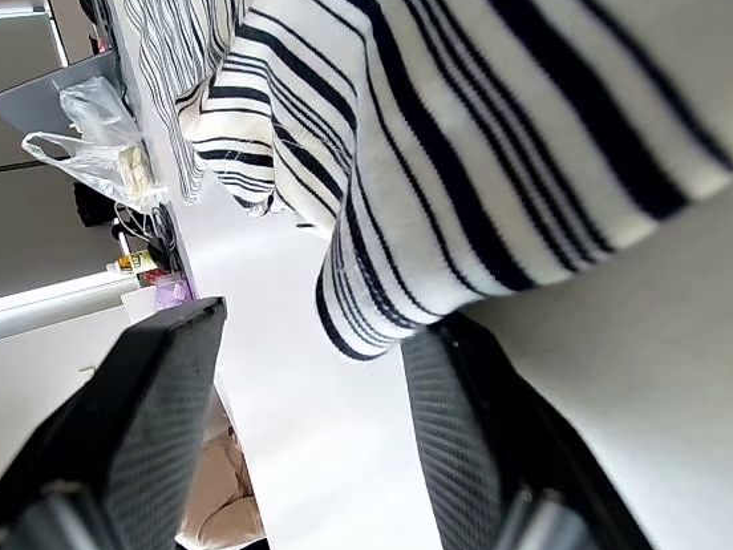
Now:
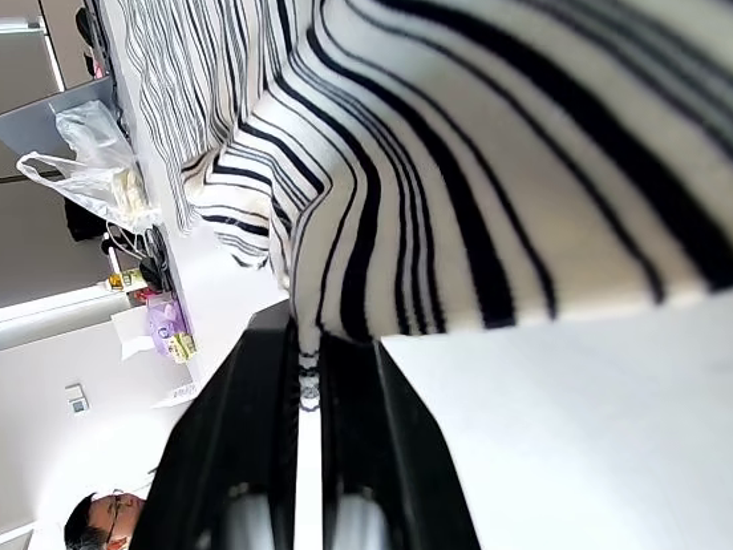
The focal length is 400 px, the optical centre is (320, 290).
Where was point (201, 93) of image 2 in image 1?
[198, 26]
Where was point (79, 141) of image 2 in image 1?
[83, 119]
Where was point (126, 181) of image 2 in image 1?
[132, 159]
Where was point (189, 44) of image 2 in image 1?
out of view
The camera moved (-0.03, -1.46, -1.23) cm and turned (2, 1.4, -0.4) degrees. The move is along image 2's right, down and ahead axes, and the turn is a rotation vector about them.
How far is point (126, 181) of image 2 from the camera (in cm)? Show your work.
Match in image 1: (132, 159)
Lens distortion: small
With the camera's turn undone = (132, 159) rotated by (-2, -1.4, 0.4) degrees = (123, 172)
Disparity in y = 172 − 181 = -9 px, too small to triangulate
Depth ≈ 83.5 cm
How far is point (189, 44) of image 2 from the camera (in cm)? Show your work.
Match in image 1: out of view, so can't triangulate
Depth ≈ 18.2 cm
